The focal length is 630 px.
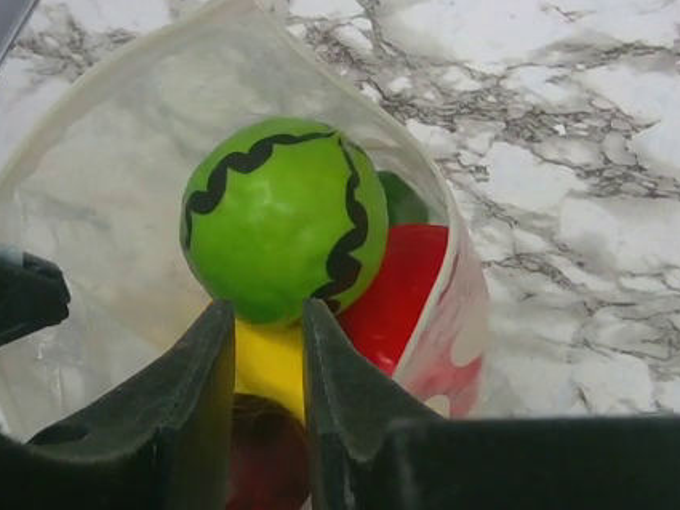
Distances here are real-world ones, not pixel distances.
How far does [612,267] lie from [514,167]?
0.281 ft

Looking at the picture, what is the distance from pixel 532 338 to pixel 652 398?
0.070 meters

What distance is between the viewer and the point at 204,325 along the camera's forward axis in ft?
0.410

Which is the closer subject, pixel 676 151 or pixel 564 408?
pixel 564 408

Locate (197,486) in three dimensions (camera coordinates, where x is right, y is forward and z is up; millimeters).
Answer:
(-22, 95, -35)

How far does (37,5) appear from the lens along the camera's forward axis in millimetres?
550

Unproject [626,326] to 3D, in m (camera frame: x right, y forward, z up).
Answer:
(0.164, 0.374, -0.041)

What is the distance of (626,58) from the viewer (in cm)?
41.8

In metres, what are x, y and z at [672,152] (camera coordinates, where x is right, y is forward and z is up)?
(0.203, 0.395, 0.063)

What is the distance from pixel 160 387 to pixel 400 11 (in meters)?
0.427

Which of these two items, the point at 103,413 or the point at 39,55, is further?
the point at 39,55

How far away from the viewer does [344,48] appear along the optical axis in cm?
46.3

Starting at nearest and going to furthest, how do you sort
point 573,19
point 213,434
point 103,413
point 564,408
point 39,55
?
point 103,413 → point 213,434 → point 564,408 → point 573,19 → point 39,55

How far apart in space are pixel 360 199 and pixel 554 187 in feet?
0.778

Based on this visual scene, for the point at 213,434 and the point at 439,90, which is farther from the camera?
the point at 439,90

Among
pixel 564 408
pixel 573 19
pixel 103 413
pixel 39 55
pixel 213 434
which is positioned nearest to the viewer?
pixel 103 413

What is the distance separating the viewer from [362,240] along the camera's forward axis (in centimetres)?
20.7

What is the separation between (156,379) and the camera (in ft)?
0.311

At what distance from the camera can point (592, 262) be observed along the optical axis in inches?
15.24

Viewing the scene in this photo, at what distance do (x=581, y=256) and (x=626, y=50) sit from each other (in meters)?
0.145

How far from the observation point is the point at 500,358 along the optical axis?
383mm

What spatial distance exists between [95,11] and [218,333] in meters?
0.502

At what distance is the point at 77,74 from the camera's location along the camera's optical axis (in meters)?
0.509
